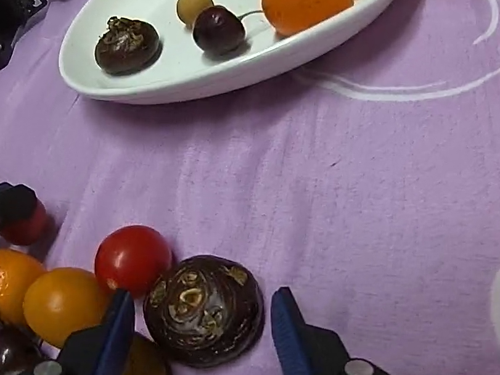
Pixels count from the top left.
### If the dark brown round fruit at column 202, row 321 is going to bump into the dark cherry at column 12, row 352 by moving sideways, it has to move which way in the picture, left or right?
left

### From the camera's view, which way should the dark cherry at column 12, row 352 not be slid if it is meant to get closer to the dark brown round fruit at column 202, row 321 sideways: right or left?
left

